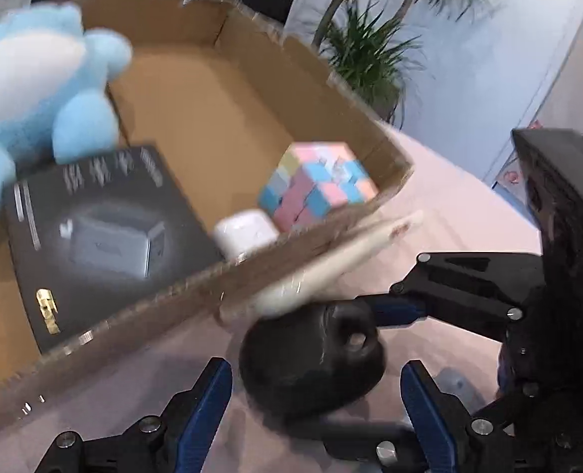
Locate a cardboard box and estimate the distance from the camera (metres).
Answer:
(191, 109), 0.300 metres

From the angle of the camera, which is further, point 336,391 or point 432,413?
point 336,391

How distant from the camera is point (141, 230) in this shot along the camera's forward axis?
156 mm

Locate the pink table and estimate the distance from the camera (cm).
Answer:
(462, 205), 44.1 cm

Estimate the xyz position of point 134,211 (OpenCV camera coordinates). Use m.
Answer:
(-0.089, -0.017, 0.161)

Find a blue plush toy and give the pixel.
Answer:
[26,94]

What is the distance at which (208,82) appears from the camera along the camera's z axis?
34.2 cm

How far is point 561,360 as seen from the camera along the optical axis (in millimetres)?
78

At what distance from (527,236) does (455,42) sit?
1603 millimetres

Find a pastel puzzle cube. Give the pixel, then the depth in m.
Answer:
(317, 185), 0.199 m

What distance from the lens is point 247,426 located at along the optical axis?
0.142 m

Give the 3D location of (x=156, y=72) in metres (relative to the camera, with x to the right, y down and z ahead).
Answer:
(-0.163, -0.203, 0.314)

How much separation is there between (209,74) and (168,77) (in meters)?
0.056

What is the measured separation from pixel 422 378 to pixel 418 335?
15.0 centimetres

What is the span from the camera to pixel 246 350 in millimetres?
145

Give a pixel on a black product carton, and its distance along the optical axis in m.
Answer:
(106, 240), 0.144 m

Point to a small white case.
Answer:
(245, 236)

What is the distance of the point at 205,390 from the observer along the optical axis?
89mm

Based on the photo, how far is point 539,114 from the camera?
1283 millimetres

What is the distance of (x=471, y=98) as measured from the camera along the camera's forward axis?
1512 millimetres

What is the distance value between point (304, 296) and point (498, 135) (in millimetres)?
1936

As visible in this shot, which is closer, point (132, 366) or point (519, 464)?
point (519, 464)

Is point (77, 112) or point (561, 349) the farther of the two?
point (77, 112)
